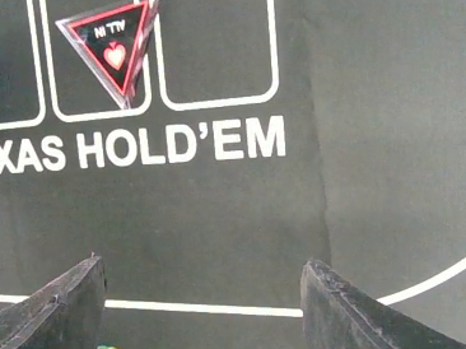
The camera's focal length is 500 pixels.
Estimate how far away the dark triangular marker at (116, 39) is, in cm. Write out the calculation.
Actual size: about 5.6 cm
Opposite edges: (107, 7), (133, 98)
Size in the image = sqrt((133 - 107)^2 + (98 - 7)^2) = 95 px
Distance from the camera = focal length * actual size / size in the image = 500 * 5.6 / 95 = 29.5 cm
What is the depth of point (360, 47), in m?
0.26
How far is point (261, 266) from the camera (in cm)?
30.0
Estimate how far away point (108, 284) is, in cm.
34.0
